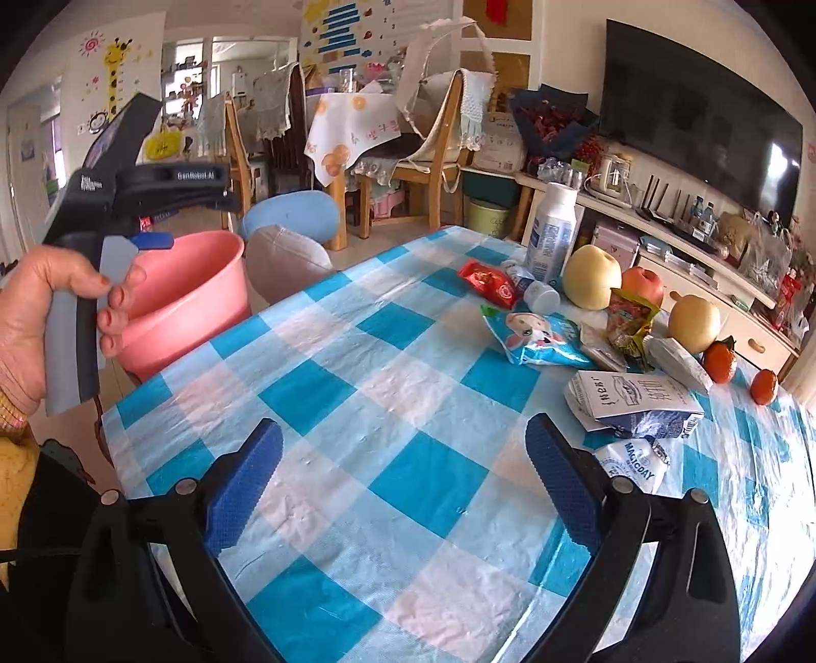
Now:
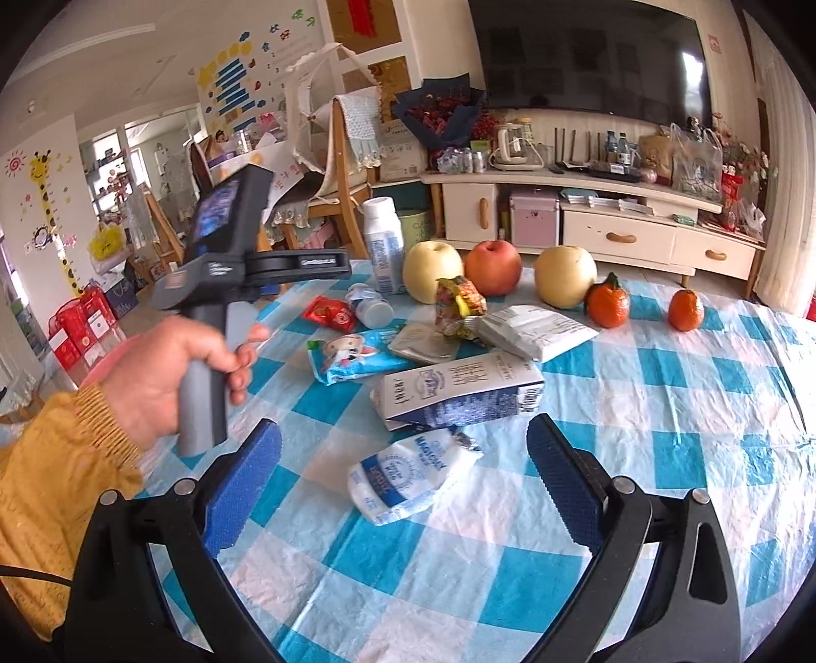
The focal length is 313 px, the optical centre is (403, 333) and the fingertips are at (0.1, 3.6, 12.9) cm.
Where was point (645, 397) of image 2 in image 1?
[741, 448]
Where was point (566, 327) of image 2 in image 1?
[703, 372]
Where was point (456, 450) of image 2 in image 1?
[656, 461]
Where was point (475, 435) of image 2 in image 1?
[665, 450]
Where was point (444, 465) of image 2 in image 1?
[652, 475]
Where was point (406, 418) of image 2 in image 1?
[613, 421]
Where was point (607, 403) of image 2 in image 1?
[722, 445]
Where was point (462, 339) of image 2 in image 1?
[626, 354]
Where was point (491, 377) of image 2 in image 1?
[673, 398]
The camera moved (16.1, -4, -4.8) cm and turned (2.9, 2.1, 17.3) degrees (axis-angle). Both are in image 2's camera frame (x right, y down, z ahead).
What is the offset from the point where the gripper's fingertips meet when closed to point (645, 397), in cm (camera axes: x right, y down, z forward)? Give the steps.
Same point in image 1: (741, 448)
Lens distortion: too large to triangulate
Depth by eye ≈ 22.4 cm
Right of the camera ≈ 22.8 cm
Down from the camera ≈ 6.0 cm
From the fingertips = (right, down, depth) - fingertips = (22.8, 6.0, 22.4) - (0.1, 3.6, 12.9) = (22.7, 2.4, 9.5) cm
Would the fingertips close on that exact spot? no
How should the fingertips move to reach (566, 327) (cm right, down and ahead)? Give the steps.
Same point in image 1: (703, 372)
Lens distortion: too large to triangulate
Depth by eye ≈ 27.8 cm
Right of the camera ≈ 16.1 cm
Down from the camera ≈ -0.5 cm
From the fingertips = (right, down, depth) - fingertips = (16.1, -0.5, 27.8) - (0.1, 3.6, 12.9) = (16.0, -4.1, 14.9) cm
Would the fingertips close on that exact spot? no
